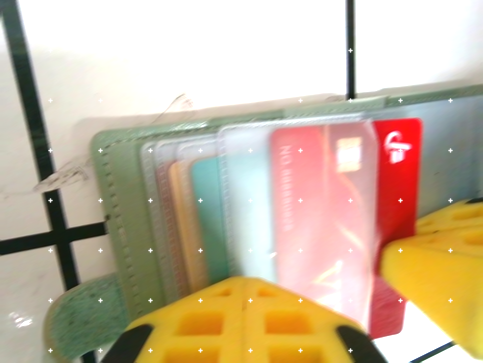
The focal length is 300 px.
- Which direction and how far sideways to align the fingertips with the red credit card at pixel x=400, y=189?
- 54 mm to the right
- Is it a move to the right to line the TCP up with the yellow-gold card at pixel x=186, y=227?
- No
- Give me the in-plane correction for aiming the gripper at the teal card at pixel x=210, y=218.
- 10 mm to the left; 24 mm up
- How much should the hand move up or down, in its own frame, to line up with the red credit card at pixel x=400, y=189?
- 25 mm up
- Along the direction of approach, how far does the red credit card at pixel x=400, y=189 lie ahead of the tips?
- 23 mm
